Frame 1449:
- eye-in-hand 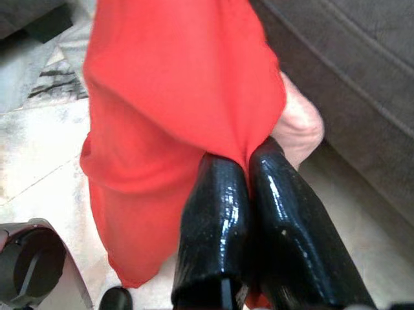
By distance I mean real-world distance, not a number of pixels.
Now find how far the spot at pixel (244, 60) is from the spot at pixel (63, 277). around 15.5 inches
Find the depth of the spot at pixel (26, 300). around 11.1 inches
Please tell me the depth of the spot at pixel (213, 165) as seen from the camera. around 2.7 inches
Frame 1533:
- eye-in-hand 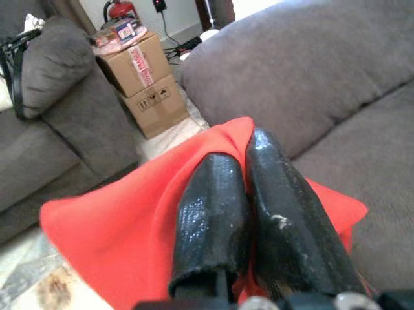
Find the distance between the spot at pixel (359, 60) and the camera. around 15.5 inches
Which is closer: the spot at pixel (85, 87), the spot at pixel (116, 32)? the spot at pixel (85, 87)
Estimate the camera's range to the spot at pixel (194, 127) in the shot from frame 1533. around 45.7 inches
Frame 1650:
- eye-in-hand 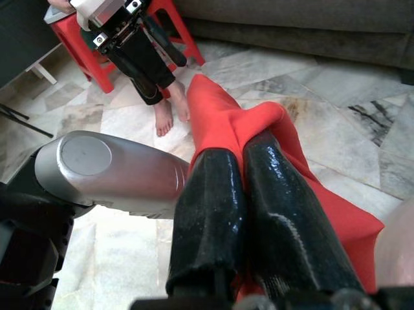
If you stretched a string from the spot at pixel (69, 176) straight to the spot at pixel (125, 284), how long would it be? around 31.1 inches
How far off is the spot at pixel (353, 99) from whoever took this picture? around 38.1 inches
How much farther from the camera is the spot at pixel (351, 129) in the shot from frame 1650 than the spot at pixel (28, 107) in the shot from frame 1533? 7.0 inches
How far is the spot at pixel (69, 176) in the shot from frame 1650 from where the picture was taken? around 10.3 inches
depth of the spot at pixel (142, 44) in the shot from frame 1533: around 38.4 inches
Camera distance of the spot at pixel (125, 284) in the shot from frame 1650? around 35.6 inches
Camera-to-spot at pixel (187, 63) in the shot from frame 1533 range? around 17.5 inches
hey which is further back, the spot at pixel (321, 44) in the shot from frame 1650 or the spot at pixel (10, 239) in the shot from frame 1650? the spot at pixel (321, 44) in the shot from frame 1650
